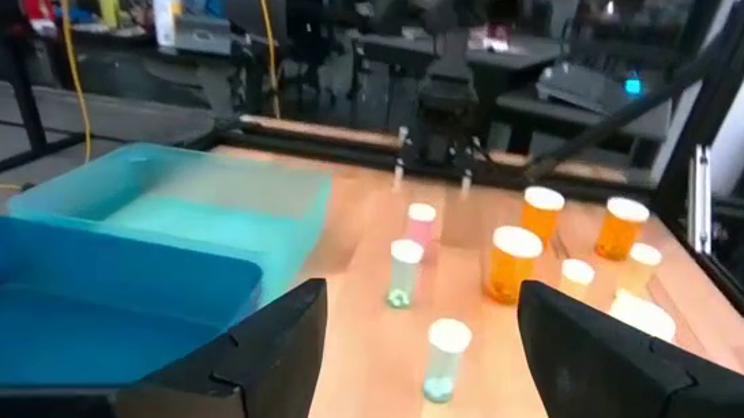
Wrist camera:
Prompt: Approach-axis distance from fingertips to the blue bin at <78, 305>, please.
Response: 233 millimeters

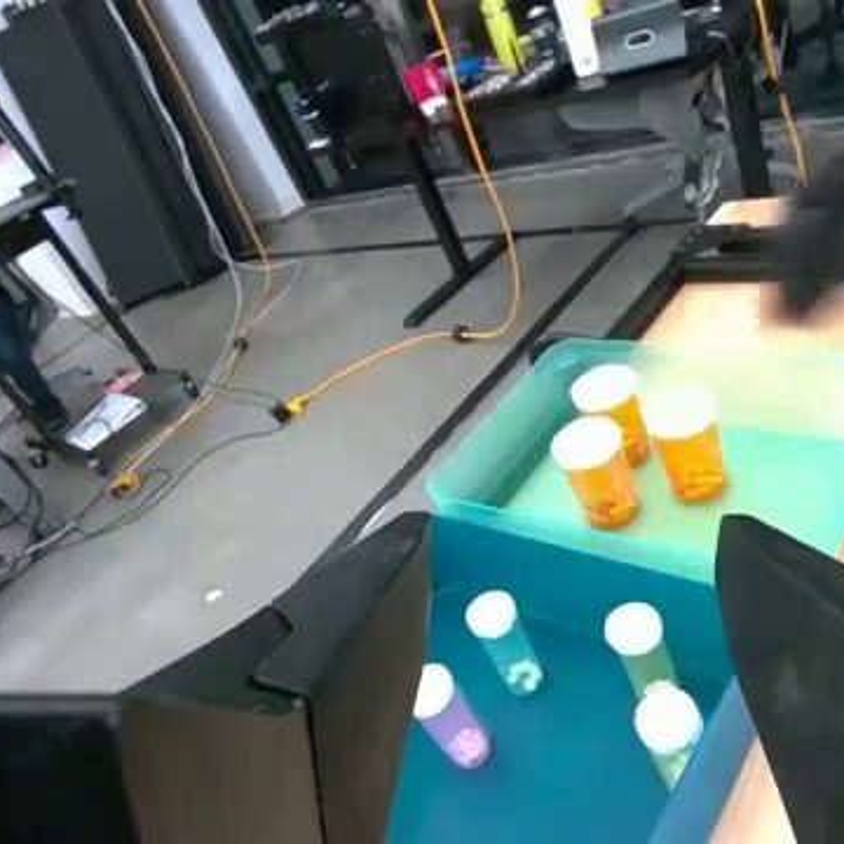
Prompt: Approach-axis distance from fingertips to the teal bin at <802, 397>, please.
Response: 387 millimeters

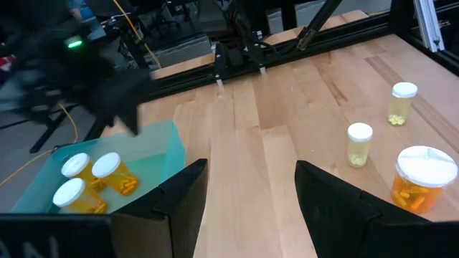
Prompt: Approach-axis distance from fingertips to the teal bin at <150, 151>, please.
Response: 306 millimeters

